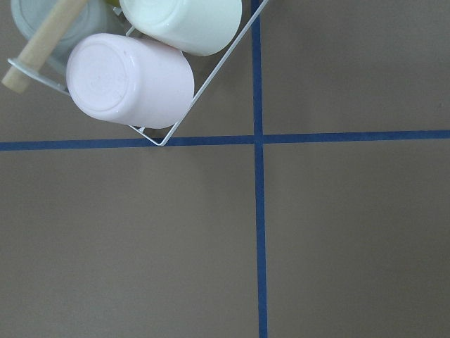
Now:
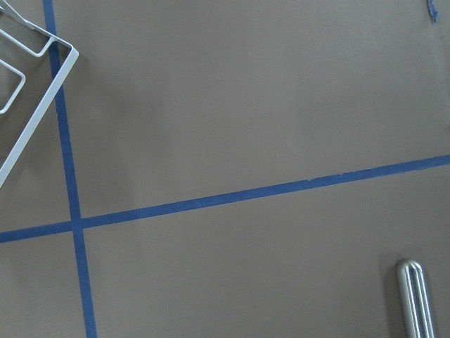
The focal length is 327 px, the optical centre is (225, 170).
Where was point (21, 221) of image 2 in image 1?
[212, 130]
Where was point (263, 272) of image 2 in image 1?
[412, 203]
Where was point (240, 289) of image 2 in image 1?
[390, 214]
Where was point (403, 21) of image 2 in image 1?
out of view
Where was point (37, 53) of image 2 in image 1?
out of view
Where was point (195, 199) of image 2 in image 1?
[363, 132]
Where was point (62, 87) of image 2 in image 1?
[259, 16]
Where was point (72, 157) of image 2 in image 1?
[261, 80]
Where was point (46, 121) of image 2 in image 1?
[241, 45]
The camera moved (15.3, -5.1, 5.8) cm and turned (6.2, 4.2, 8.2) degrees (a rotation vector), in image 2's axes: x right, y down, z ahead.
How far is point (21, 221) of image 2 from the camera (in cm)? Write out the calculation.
Match in image 1: (212, 130)
Lens distortion: small
With the camera's turn undone = (212, 130) rotated by (-6.2, -4.2, -8.2) degrees = (185, 169)
Disparity in x = 185 - 21 = 164 px
Pixels from centre = 185 - 225 = -40 px
Depth = (focal length * move right - pixels from centre * move ahead) / disparity = (327 * 15.3 - (-40) * 5.8) / 164 = (5003.1 - (-232)) / 164 = 5235.1 / 164 = 31.9 cm
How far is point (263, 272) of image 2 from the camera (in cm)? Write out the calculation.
Match in image 1: (412, 203)
Lens distortion: small
With the camera's turn undone = (412, 203) rotated by (-6.2, -4.2, -8.2) degrees = (389, 212)
Disparity in x = 389 - 263 = 126 px
Pixels from centre = 389 - 225 = 164 px
Depth = (focal length * move right - pixels from centre * move ahead) / disparity = (327 * 15.3 - 164 * 5.8) / 126 = (5003.1 - 951.2) / 126 = 4051.9 / 126 = 32.2 cm
